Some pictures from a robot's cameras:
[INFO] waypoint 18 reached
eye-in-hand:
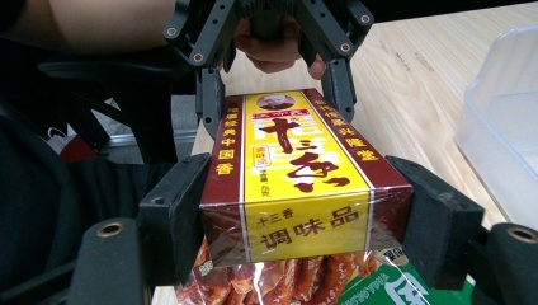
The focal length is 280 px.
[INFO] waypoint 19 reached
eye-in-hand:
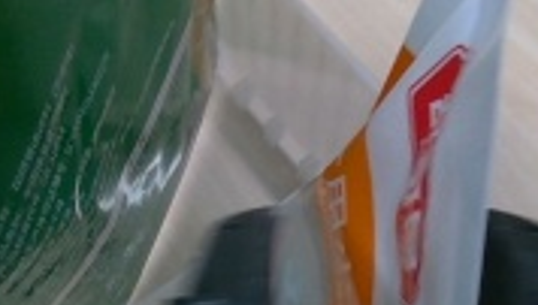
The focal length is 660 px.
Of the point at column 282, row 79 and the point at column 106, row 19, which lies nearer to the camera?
point at column 106, row 19

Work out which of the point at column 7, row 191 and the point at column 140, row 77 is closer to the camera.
point at column 7, row 191

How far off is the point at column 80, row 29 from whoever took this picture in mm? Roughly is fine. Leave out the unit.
115

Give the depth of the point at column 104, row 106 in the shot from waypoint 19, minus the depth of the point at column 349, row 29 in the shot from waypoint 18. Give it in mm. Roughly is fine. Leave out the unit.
-23

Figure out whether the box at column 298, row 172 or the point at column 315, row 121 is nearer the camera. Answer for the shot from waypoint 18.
box at column 298, row 172

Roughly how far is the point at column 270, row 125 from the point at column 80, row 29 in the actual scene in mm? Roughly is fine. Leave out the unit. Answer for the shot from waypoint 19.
202

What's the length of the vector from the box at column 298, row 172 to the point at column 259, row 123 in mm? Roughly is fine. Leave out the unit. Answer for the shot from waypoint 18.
45

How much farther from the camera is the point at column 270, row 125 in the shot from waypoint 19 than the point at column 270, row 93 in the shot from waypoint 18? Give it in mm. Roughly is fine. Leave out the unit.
142

